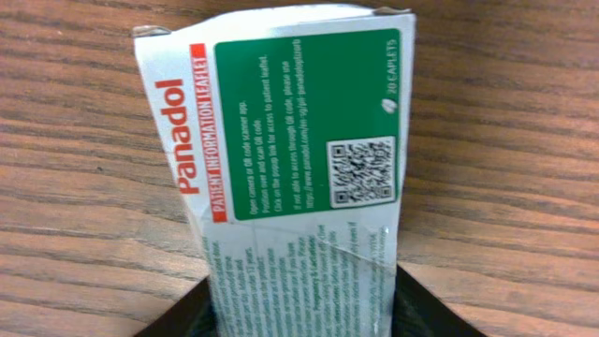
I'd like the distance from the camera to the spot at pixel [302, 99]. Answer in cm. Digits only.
5.8

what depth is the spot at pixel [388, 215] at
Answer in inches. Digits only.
2.6

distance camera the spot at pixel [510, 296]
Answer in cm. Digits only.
10.7

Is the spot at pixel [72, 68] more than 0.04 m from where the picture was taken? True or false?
true

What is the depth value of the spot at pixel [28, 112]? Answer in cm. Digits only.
8.9

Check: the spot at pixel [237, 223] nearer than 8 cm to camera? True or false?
true

